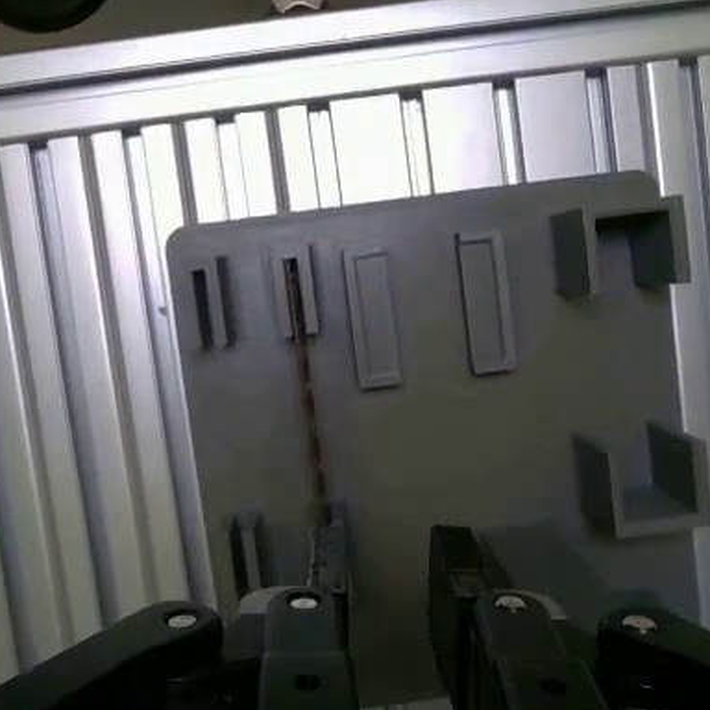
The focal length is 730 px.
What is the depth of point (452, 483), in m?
0.31
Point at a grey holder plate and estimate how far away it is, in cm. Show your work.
Pixel: (490, 352)
Edges: (198, 477), (678, 414)
Span in the image = √((678 - 198)² + (477 - 414)²) = 484 px
Real span ≈ 20.6 cm
Distance from the camera = focal length · real span / span in the image = 730 · 20.6 / 484 = 31.1 cm
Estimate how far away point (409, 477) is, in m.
0.31
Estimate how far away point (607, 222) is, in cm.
29.6
